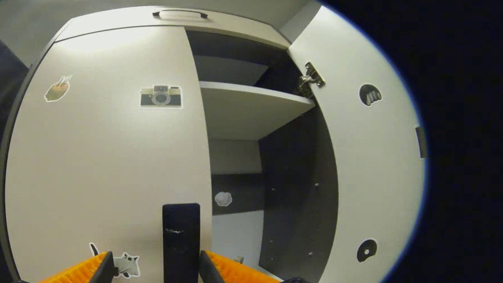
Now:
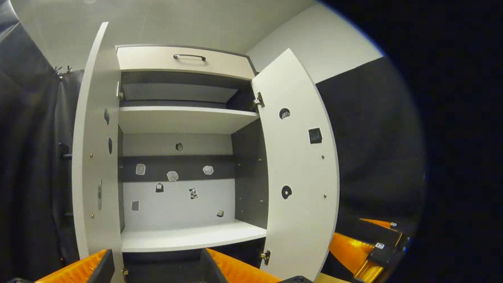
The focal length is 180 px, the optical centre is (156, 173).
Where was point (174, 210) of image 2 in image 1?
hidden
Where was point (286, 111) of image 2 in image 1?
[373, 91]
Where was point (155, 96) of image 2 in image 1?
hidden
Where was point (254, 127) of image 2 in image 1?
[302, 126]
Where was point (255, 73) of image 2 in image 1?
[289, 41]
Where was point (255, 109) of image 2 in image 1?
[305, 93]
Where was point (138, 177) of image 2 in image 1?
hidden
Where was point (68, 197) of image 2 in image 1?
hidden
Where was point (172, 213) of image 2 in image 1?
hidden
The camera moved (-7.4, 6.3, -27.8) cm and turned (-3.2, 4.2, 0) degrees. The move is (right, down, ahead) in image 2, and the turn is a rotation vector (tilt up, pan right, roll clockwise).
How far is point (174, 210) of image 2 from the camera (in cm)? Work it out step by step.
Same point in image 1: hidden, so can't triangulate
Estimated depth ≈ 70.9 cm
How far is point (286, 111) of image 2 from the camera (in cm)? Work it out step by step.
Same point in image 1: (373, 91)
Lens distortion: too large to triangulate
Estimated depth ≈ 35.4 cm
